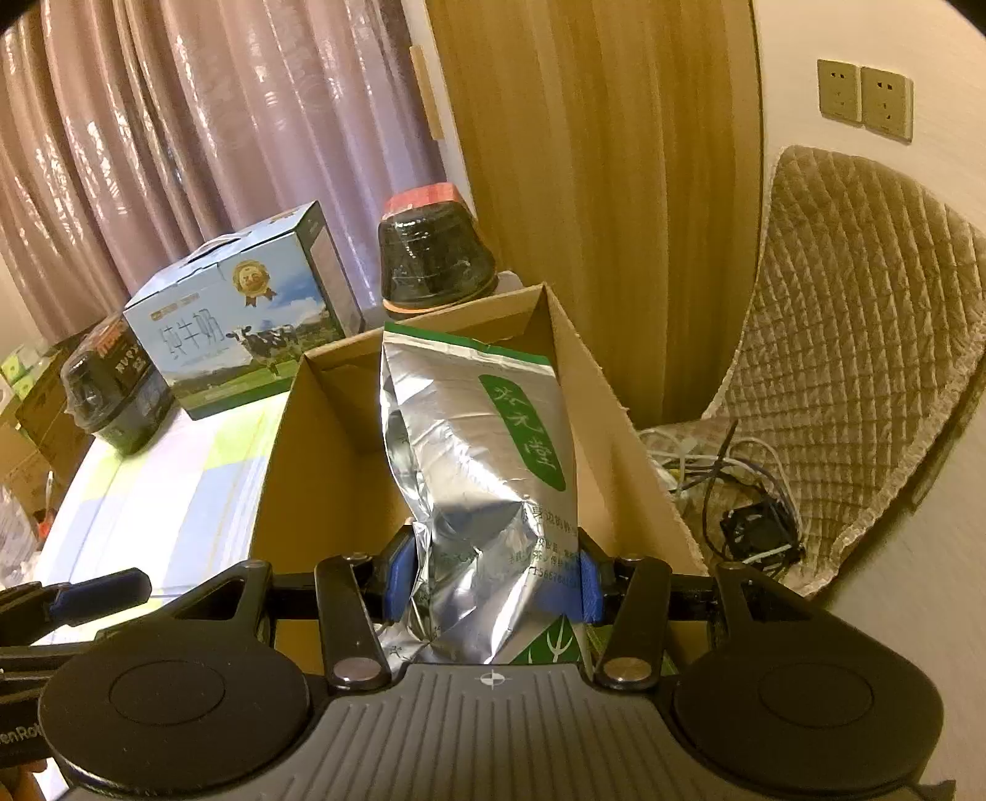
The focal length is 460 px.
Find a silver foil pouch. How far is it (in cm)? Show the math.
Location: (477, 435)
Edge pixels: (403, 495), (575, 490)
Apparent size = √((575 − 403)² + (495 − 490)²) = 172 px
Physical size ≈ 5.0 cm
Depth = focal length × physical size / apparent size = 460 × 5.0 / 172 = 13.4 cm
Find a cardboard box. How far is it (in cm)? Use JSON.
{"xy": [227, 321], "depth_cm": 48.9}
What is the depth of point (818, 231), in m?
0.478
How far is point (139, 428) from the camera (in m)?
0.552
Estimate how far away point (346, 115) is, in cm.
109.8
